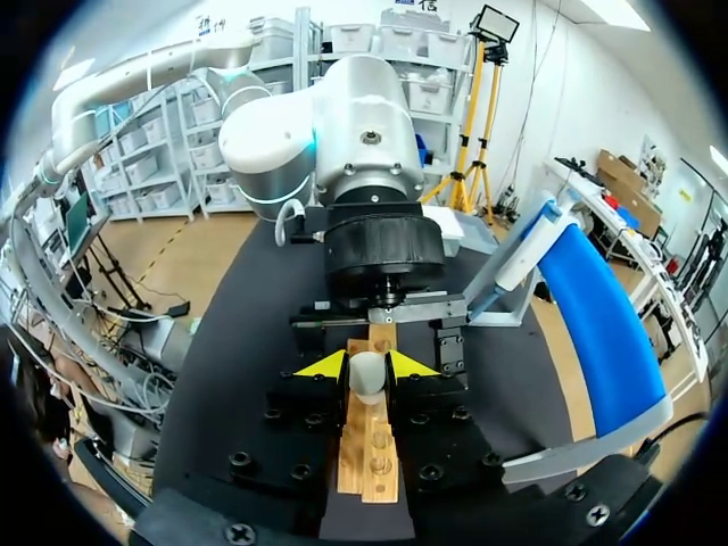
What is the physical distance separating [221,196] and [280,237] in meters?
2.212

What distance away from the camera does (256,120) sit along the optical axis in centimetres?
18.2

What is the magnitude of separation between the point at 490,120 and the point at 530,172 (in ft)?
3.468

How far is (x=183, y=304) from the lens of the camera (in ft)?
4.178

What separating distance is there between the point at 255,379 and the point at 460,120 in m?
1.827

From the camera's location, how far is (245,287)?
45.9cm

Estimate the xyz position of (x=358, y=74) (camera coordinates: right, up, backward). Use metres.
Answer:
(-0.010, 0.191, -0.184)

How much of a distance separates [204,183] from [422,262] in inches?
105.73

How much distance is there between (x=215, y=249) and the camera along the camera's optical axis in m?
1.724

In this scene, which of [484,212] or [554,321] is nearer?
[554,321]

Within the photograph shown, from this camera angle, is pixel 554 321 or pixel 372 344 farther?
pixel 554 321

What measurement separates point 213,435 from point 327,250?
0.356 m

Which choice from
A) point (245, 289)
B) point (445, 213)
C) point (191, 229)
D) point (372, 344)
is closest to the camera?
point (372, 344)

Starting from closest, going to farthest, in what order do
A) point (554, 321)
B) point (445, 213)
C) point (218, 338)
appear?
point (218, 338), point (445, 213), point (554, 321)

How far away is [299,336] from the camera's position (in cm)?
16.7

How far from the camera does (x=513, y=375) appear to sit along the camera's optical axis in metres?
0.326

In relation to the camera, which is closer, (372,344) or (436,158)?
(372,344)

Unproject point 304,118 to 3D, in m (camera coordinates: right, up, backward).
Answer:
(-0.064, 0.145, -0.200)

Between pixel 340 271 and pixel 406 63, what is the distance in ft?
6.737

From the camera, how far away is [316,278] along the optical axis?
48.9cm

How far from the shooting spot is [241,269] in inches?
19.62

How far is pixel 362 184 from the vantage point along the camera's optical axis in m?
0.172

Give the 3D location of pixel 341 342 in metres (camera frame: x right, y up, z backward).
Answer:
(-0.045, -0.128, -0.382)
